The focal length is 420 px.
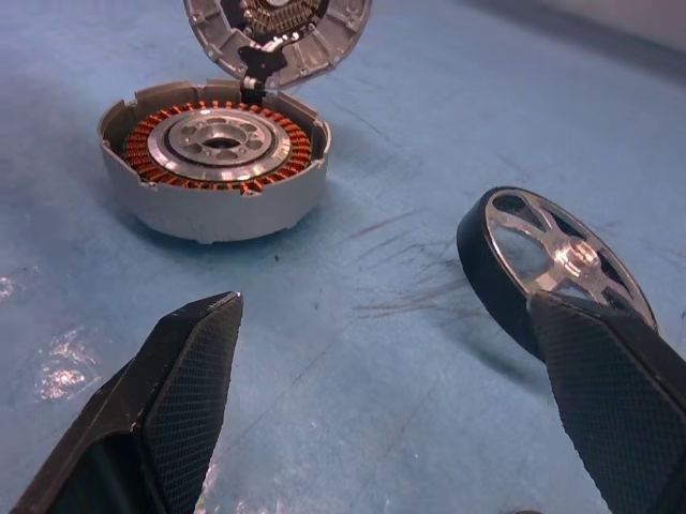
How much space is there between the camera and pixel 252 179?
172mm

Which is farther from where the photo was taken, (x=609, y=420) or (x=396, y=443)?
(x=396, y=443)

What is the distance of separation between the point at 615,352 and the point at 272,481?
3.93 inches

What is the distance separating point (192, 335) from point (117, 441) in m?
0.022

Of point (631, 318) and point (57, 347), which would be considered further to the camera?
point (57, 347)

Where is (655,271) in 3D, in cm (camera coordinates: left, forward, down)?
(-17.3, 22.6, 0.8)

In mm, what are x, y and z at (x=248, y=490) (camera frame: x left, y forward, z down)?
(26, 122, 68)

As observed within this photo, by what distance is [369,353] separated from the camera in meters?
0.161

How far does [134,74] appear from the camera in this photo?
28.4cm

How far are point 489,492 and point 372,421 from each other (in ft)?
0.138

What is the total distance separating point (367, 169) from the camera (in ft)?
0.806

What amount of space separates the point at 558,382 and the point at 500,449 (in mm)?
68

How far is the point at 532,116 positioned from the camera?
32.5 centimetres

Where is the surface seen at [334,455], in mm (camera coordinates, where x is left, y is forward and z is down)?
(1, 133, 63)

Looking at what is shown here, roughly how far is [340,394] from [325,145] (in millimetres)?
109

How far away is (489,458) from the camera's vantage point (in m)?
0.140

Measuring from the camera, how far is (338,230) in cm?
20.6

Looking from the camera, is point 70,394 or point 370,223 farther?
point 370,223

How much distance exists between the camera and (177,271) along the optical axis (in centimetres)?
17.4

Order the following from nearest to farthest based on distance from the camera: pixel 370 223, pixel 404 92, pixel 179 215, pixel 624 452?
1. pixel 624 452
2. pixel 179 215
3. pixel 370 223
4. pixel 404 92

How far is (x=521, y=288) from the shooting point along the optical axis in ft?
0.476

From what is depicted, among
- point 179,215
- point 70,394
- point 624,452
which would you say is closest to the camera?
point 624,452

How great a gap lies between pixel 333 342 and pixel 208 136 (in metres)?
0.107
